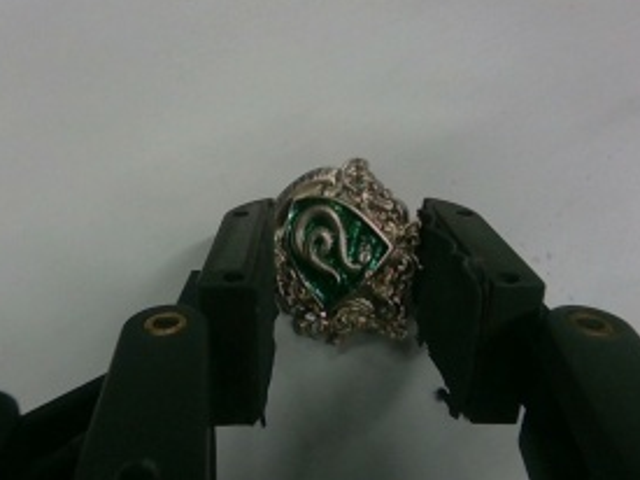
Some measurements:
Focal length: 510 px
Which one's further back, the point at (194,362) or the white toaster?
not in the image

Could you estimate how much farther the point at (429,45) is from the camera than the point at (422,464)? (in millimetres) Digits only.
47

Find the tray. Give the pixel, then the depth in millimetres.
not in the image

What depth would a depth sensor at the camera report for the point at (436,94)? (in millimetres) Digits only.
139

